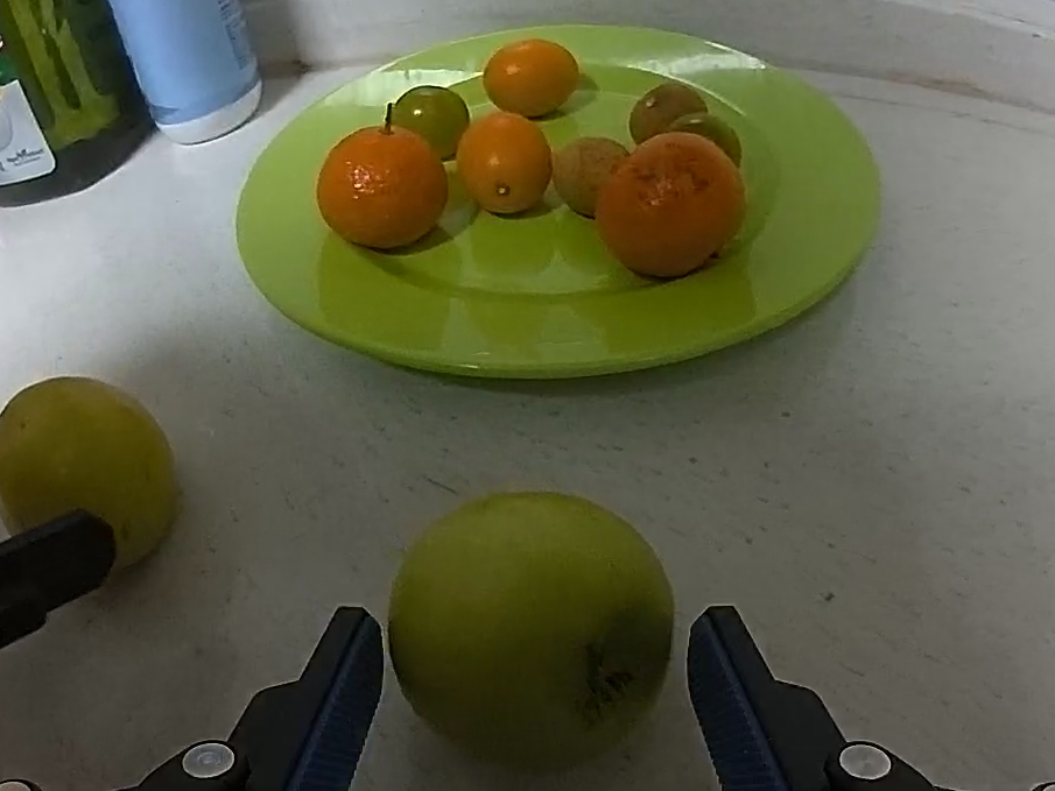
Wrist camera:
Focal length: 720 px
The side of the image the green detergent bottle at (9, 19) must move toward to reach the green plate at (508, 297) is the right.
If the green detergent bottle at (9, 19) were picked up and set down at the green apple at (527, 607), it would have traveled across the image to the right.
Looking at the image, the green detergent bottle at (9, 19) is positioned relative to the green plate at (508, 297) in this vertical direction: up.
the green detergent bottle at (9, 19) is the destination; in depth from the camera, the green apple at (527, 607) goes farther
